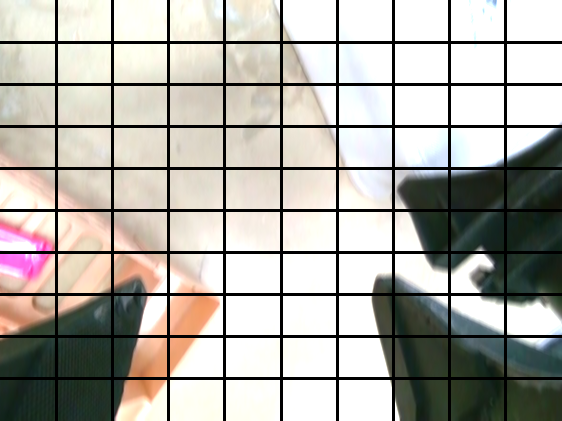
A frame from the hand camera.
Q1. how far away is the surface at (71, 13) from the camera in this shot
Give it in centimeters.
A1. The surface at (71, 13) has a depth from the camera of 26.1 centimeters.

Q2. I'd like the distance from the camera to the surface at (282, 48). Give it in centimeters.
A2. The surface at (282, 48) appears at a camera distance of 33.3 centimeters.

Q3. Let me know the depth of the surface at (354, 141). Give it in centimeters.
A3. The surface at (354, 141) lies at roughly 33.7 centimeters from the camera.

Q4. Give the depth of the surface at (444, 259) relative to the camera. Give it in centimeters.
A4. The surface at (444, 259) lies at roughly 23.0 centimeters from the camera.

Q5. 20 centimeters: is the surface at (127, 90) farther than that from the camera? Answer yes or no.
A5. Yes.

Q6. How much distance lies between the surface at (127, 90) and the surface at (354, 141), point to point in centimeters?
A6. The segment joining the surface at (127, 90) and the surface at (354, 141) has a length of 17.7 centimeters.

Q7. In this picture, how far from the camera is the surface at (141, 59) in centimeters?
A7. Measured from the camera, the surface at (141, 59) is 28.4 centimeters away.

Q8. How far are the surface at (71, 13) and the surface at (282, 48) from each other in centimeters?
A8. distance from the surface at (71, 13) to the surface at (282, 48) is roughly 15.3 centimeters

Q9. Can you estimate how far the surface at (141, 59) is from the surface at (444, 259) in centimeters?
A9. The estimated distance from the surface at (141, 59) to the surface at (444, 259) is 23.7 centimeters.

